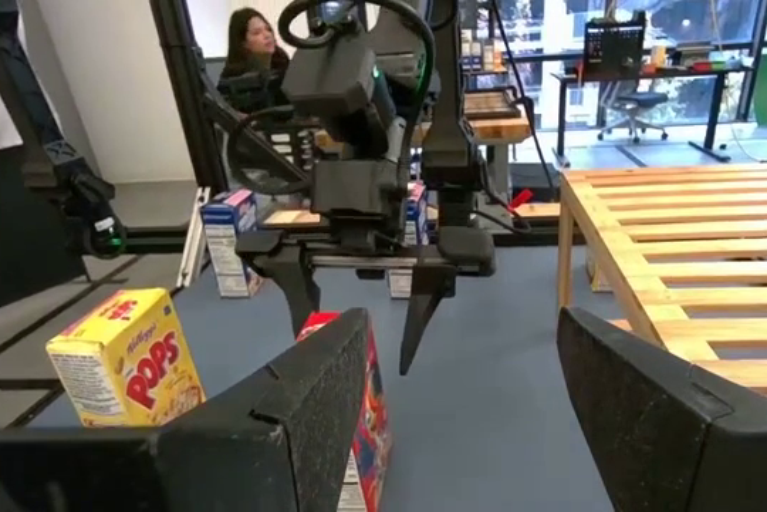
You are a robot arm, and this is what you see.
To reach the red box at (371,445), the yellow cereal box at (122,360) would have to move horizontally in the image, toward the right.
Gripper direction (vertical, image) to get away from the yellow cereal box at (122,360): up.
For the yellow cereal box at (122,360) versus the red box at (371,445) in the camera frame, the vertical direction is up.
